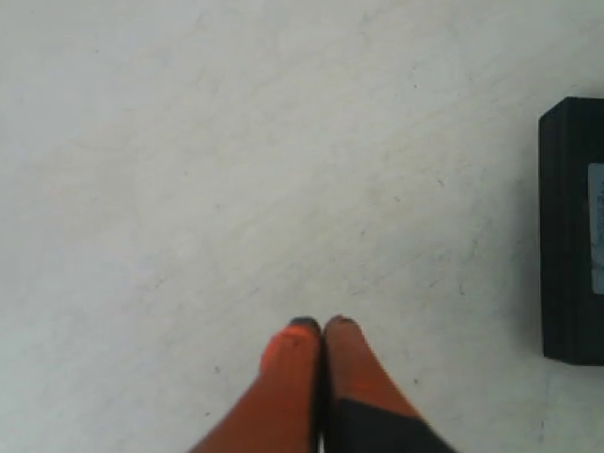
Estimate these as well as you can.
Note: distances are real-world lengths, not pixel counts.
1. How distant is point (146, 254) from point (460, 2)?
14.0 cm
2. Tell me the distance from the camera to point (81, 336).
18.9 cm
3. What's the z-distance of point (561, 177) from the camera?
17.2 cm
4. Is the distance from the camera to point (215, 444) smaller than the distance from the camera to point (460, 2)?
Yep
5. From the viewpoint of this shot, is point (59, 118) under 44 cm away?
Yep
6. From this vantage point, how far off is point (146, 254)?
19.1 cm
